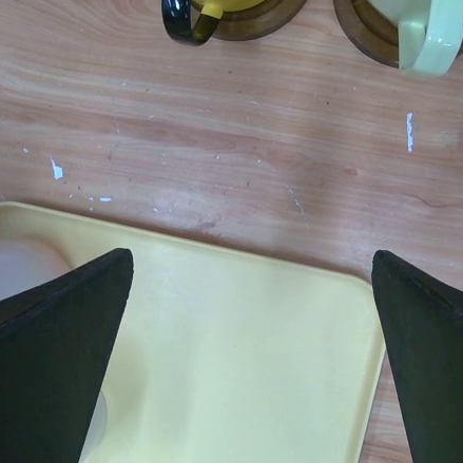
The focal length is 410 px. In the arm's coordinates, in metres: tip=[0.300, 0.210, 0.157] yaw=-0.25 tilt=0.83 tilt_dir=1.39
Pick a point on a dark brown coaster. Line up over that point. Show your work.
Dark brown coaster: pixel (368, 30)
Going straight down, the gripper lands at: (274, 226)
Error right in the picture ≈ 0.063 m
Error up in the picture ≈ 0.130 m
Picture right, in the arm's axes = (cos(yaw), sin(yaw)) = (cos(-0.25), sin(-0.25)) = (0.969, -0.247)
Picture up, in the arm's axes = (-sin(yaw), cos(yaw)) = (0.247, 0.969)
Move = error right × picture right + error up × picture up = 0.063 × (0.969, -0.247) + 0.130 × (0.247, 0.969) = (0.093, 0.110) m
New position = tip + move = (0.300, 0.210) + (0.093, 0.110) = (0.393, 0.320) m
Length of the move = √(0.093² + 0.110²) = 0.144 m
Lined up before the move (within 0.02 m)? 0.144 ≥ 0.02, so no
